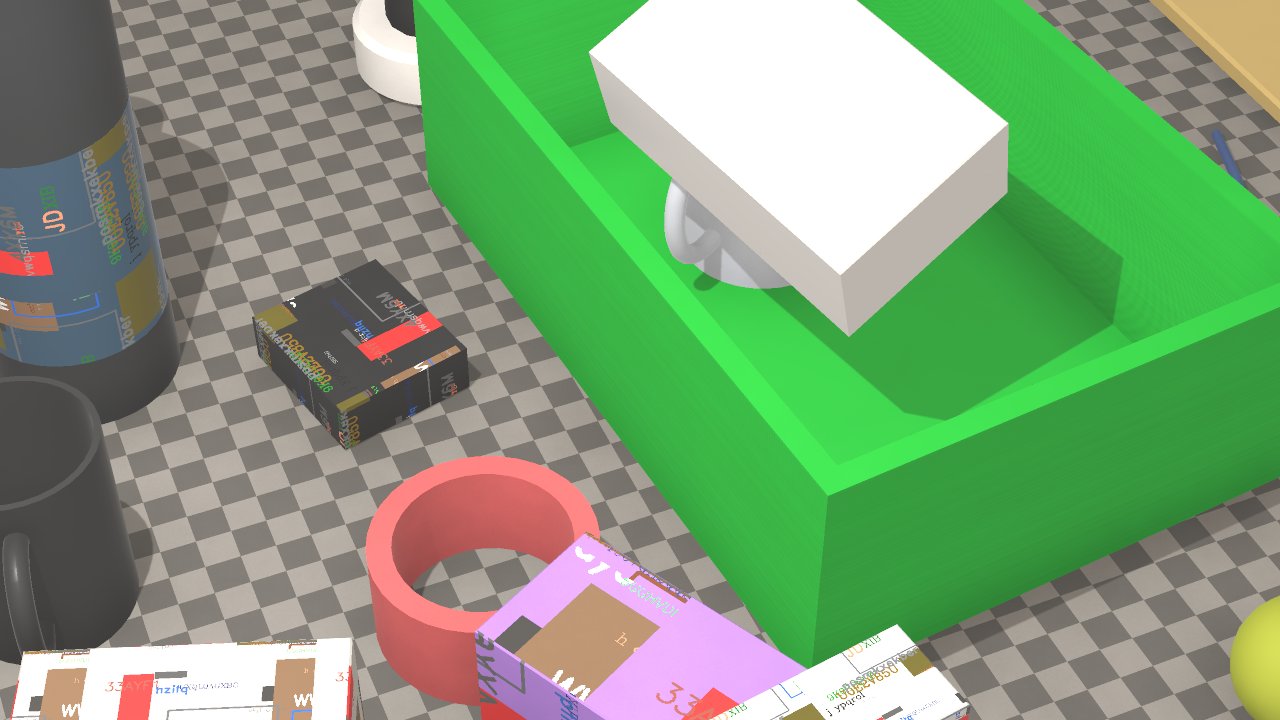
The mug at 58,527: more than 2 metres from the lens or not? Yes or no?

No

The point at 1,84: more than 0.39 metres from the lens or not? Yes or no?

Yes

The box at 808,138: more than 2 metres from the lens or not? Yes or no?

No

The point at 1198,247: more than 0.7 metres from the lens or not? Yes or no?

Yes

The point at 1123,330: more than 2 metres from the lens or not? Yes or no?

No

